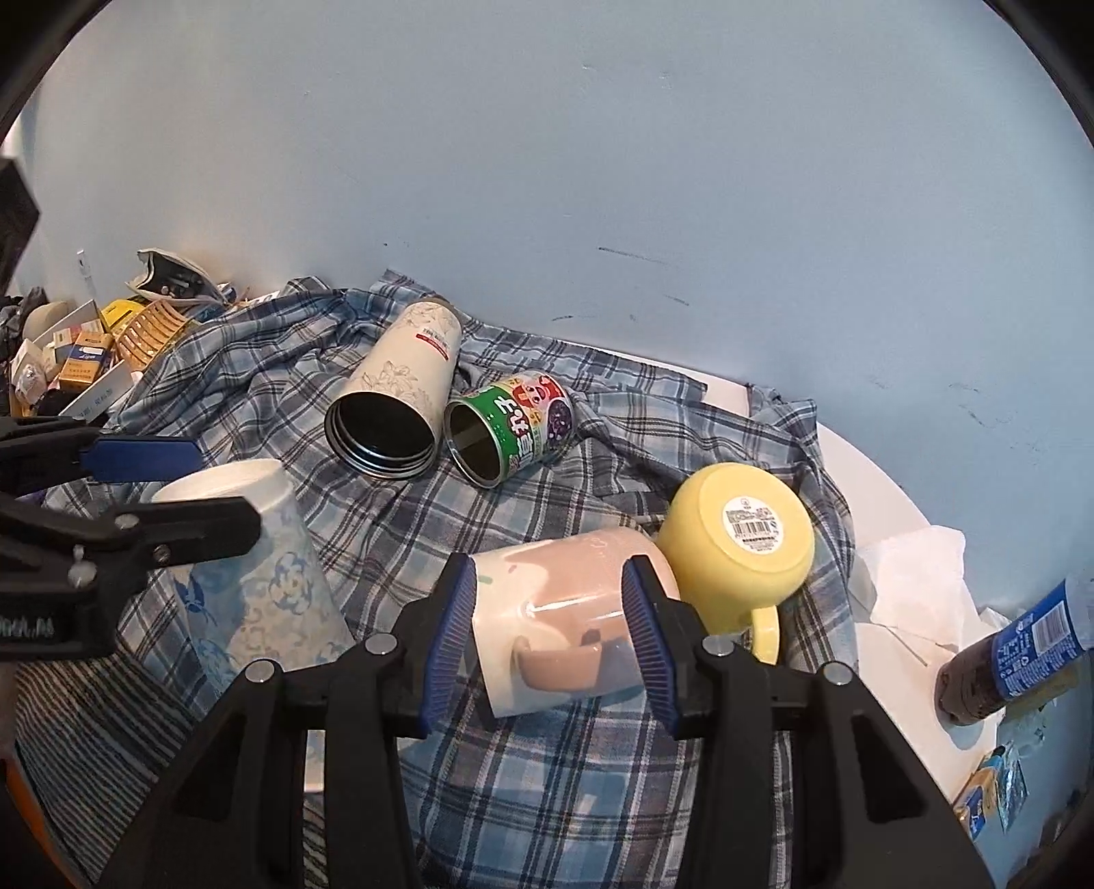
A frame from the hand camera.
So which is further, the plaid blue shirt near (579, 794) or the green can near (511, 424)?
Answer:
The green can.
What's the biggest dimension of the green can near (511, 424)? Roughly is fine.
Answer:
Best guess, 10cm.
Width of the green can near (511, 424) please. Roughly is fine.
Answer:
Roughly 6cm.
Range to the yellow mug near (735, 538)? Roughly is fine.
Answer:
About 18cm.
